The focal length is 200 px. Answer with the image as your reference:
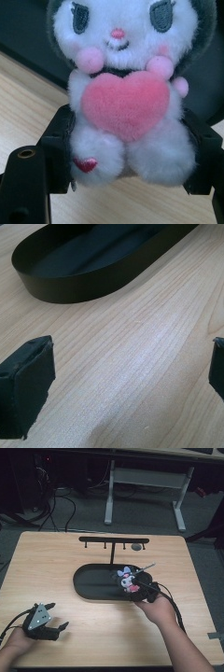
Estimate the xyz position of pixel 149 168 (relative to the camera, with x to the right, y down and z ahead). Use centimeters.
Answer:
(1.3, 1.9, 6.8)

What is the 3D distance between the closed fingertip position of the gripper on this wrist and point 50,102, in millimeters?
91

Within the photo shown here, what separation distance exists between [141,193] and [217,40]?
0.156 metres

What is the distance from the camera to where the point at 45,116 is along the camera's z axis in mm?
177

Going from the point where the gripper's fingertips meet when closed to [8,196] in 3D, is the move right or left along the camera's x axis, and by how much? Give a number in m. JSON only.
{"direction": "left", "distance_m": 0.031}

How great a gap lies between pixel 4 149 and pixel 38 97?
0.174 ft

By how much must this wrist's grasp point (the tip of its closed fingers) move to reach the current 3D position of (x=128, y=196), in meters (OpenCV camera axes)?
(0.008, 0.063, 0.055)

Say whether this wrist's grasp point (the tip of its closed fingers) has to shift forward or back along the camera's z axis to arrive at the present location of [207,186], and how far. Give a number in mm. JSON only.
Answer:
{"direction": "back", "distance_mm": 36}

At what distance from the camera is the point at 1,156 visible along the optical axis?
16.9 cm

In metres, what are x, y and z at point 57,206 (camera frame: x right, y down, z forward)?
(-0.045, 0.077, 0.164)

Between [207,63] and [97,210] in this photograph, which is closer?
[97,210]

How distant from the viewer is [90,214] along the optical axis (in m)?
0.164

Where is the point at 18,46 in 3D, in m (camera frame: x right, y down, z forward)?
(-0.087, -0.061, 0.185)

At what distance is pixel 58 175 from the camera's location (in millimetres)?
74

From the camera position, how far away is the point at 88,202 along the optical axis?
0.165 metres

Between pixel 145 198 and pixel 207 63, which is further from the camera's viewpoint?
pixel 207 63

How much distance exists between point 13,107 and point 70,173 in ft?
0.419

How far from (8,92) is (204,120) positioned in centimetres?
17.5

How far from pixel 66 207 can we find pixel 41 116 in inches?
3.10

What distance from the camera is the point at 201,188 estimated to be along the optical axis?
77 mm

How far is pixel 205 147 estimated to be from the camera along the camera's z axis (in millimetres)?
73

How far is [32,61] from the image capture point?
0.183m

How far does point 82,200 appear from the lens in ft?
0.543

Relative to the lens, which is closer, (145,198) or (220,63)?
(145,198)

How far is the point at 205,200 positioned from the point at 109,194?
0.080 m
